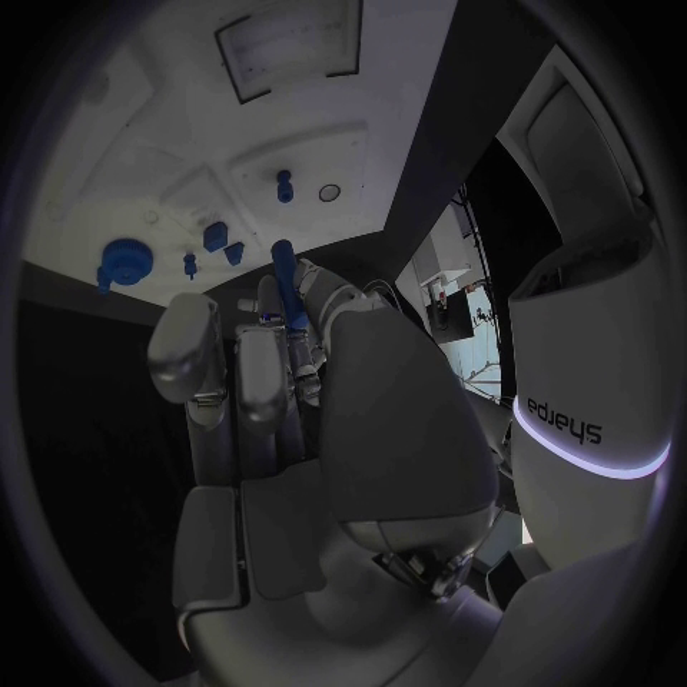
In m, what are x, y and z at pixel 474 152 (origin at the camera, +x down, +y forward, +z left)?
(-0.177, 0.149, -0.158)

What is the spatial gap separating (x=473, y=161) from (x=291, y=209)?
0.224 metres

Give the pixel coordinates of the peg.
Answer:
(289, 294)

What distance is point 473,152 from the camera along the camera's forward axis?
0.149 metres

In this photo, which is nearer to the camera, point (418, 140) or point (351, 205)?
point (418, 140)

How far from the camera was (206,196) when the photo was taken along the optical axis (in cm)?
12.6

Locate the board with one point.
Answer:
(172,172)

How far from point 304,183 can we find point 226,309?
332 mm

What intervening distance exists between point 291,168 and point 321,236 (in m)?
0.121

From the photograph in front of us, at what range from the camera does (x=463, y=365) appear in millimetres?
3424

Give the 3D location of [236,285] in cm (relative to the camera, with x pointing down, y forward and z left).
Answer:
(-8.2, 31.1, 18.1)

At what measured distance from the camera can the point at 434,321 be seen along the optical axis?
1695 millimetres

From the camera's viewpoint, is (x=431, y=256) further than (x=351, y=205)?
Yes

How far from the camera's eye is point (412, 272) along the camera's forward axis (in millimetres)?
1584

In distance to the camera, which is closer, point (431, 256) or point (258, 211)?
point (258, 211)

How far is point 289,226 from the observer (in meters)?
0.211

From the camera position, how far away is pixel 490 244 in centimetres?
87.6

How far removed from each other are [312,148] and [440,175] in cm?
16.2

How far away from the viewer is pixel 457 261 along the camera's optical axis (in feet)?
4.789
